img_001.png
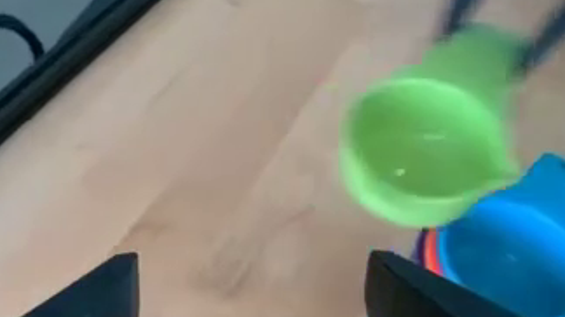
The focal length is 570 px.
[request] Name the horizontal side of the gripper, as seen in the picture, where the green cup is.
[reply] right
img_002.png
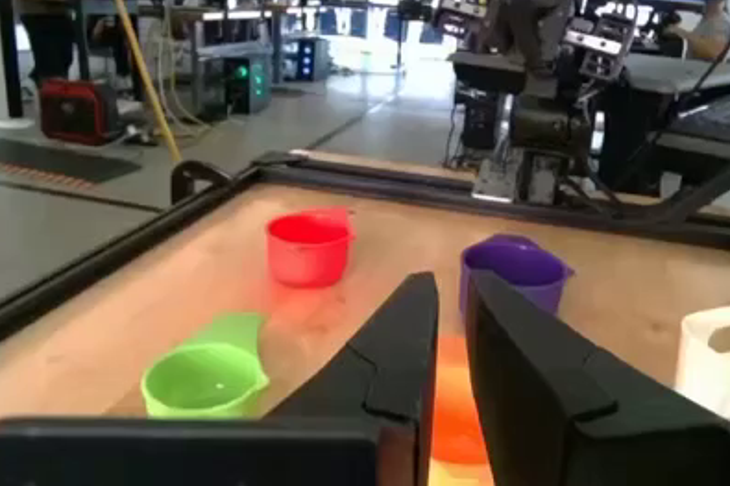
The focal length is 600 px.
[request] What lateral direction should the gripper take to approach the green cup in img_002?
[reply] left
